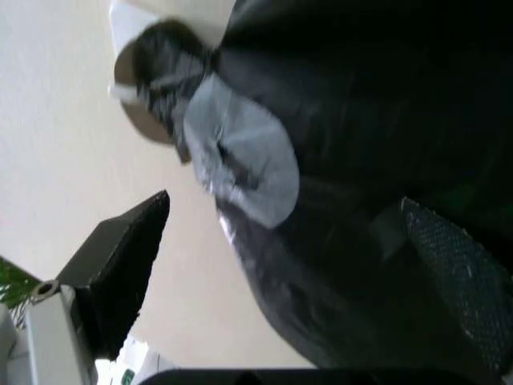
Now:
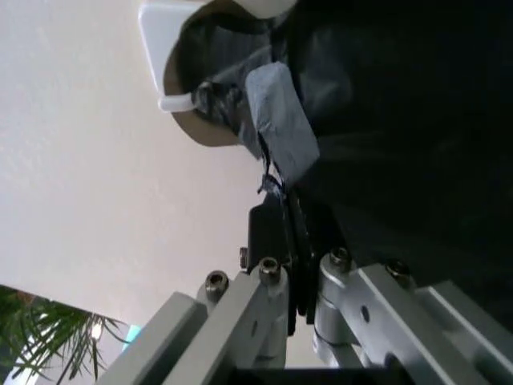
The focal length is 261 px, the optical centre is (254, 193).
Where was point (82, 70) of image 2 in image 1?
[59, 43]
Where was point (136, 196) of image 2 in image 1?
[96, 173]
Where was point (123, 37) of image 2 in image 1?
[98, 26]
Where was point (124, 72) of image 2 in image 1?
[97, 57]
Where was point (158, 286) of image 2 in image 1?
hidden
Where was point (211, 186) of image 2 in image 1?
[163, 183]
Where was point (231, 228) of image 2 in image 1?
[178, 228]
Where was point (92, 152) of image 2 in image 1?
[60, 120]
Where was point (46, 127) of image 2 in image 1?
[18, 83]
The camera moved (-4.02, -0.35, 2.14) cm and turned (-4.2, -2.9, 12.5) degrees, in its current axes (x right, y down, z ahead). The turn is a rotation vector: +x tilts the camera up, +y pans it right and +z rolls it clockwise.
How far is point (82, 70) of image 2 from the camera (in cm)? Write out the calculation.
In image 1: (59, 43)
Lens distortion: small, but non-square pixels can throw off triangulation
Depth by eye ≈ 20.4 cm
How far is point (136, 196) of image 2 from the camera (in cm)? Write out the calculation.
In image 1: (96, 173)
Lens distortion: small
With the camera's turn undone = (96, 173) rotated by (4.2, 2.9, -12.5) degrees = (110, 187)
Disparity in x = 110 - 136 = -26 px
Pixels from centre = 110 - 254 = -144 px
Depth = (focal length × move right - pixels from centre × move ahead) / disparity = (261 × (-4.02) - (-144) × 2.14) / (-26) = (-1049.22 - (-308.16)) / (-26) = -741.06 / (-26) = 28.5 cm
